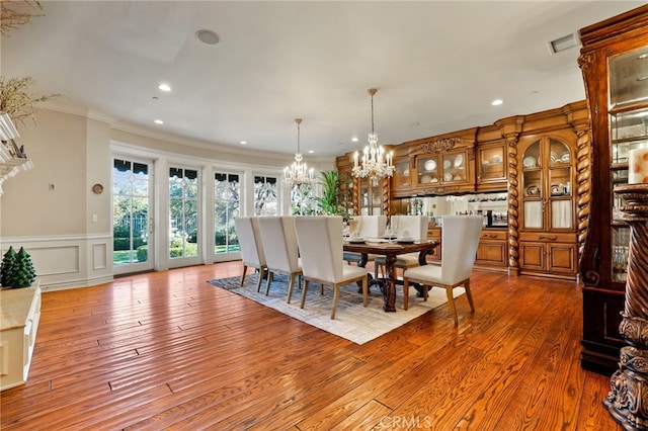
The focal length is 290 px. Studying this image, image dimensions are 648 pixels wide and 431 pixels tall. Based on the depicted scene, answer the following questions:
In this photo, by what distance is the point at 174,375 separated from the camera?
191 cm

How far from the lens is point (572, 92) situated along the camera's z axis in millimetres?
3859

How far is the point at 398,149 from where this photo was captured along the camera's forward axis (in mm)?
6648

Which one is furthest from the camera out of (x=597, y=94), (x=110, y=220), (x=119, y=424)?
(x=110, y=220)

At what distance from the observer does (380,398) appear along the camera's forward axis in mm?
1660

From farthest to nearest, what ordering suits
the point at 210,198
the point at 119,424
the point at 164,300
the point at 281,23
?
the point at 210,198 → the point at 164,300 → the point at 281,23 → the point at 119,424

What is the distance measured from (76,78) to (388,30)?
349 centimetres

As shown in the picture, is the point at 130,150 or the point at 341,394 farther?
the point at 130,150

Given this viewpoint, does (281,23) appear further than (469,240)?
No

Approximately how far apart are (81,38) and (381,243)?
3.51 meters

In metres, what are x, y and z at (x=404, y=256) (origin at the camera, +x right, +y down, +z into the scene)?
(1.13, 0.57, 3.99)

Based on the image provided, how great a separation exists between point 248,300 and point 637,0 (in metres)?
4.48

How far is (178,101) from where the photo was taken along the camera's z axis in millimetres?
3988

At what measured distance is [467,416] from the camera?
4.94 ft

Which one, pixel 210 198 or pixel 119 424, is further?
pixel 210 198

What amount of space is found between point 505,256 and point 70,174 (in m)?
7.19

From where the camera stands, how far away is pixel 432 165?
613 centimetres

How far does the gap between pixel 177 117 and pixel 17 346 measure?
3769 mm

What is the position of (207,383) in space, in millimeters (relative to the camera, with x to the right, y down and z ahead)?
(-745, 1073, 1814)

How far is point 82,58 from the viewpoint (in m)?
2.85

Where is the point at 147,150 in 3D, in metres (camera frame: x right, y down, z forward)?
(-3.35, -1.24, 5.40)

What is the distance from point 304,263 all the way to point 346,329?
84 cm

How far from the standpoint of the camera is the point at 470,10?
2.24 m
